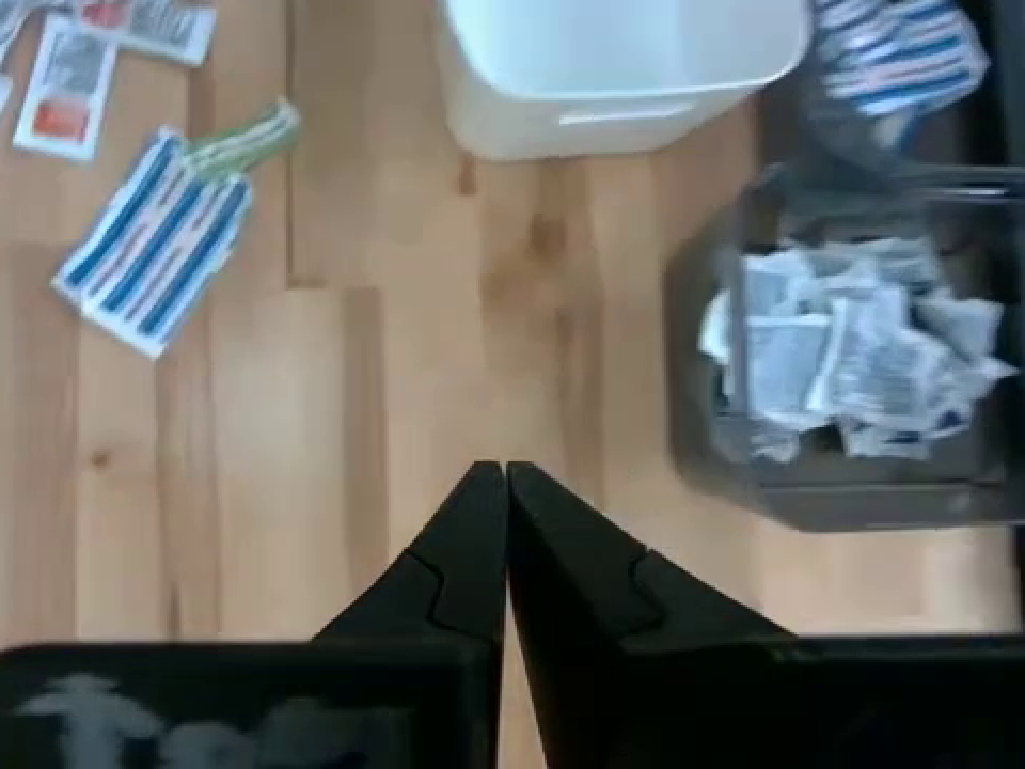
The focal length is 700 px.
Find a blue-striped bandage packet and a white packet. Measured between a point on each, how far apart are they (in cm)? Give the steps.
Blue-striped bandage packet: pixel (137, 274), depth ≈ 30.2 cm
White packet: pixel (75, 63), depth ≈ 30.4 cm
Offset across the image ≈ 9.9 cm
Depth offset = 30.4 - 30.2 = 0.2 cm
Total distance = √(offset across the image² + depth offset²) = √(9.9² + 0.2²) = 9.9 cm
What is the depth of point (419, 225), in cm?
32.3
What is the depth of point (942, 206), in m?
0.32
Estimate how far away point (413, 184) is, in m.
0.32
